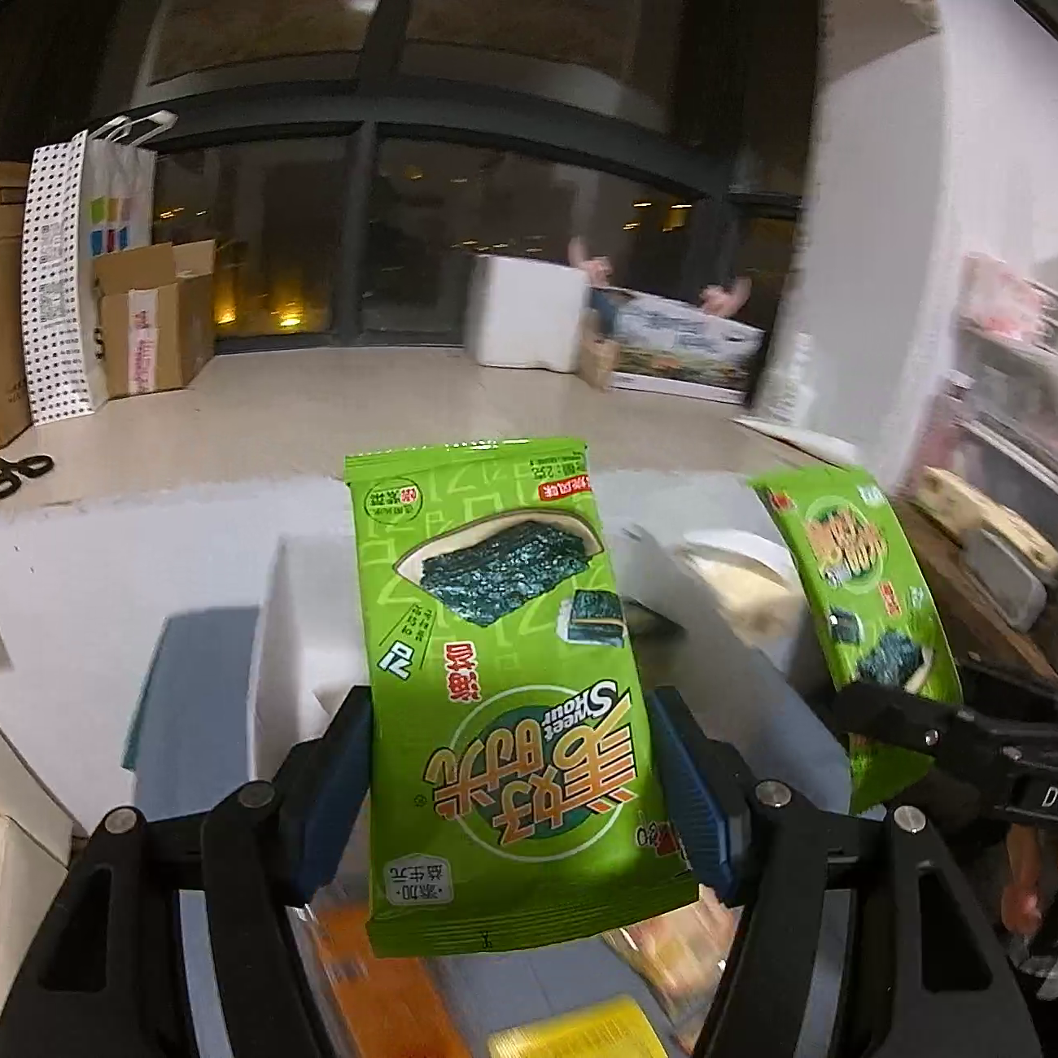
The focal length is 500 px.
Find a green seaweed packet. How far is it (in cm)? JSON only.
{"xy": [518, 806], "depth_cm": 10.0}
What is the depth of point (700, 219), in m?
0.833
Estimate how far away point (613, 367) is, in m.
0.701
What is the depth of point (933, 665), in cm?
15.4
